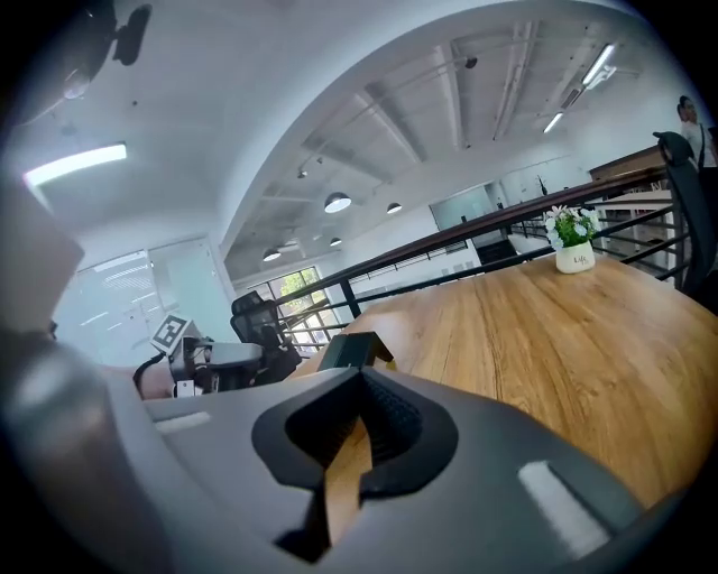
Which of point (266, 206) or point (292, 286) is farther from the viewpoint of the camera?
point (292, 286)

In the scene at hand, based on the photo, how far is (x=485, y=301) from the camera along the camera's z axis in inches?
17.60

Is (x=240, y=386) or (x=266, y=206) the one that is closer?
(x=240, y=386)

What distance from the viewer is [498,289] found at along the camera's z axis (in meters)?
0.467

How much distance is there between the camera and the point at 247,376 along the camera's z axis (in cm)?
21.5

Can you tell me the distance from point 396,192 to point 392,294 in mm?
5646

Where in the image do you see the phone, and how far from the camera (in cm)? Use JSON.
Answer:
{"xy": [353, 350], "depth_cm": 33.4}

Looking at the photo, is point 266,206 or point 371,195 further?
point 371,195

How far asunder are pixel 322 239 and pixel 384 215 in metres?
2.432

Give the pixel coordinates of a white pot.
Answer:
(574, 246)

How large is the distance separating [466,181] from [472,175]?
28.3cm

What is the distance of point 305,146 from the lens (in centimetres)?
273.6

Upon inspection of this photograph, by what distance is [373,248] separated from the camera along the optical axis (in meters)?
6.203

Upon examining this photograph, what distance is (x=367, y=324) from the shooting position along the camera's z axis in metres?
0.676

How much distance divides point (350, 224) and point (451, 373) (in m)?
6.304

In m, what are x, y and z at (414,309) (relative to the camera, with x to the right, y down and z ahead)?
(0.201, 0.096, 0.624)

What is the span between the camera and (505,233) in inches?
171.23

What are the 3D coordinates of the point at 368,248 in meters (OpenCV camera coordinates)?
(0.263, -1.366, 6.273)

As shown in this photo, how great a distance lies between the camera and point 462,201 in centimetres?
492.5
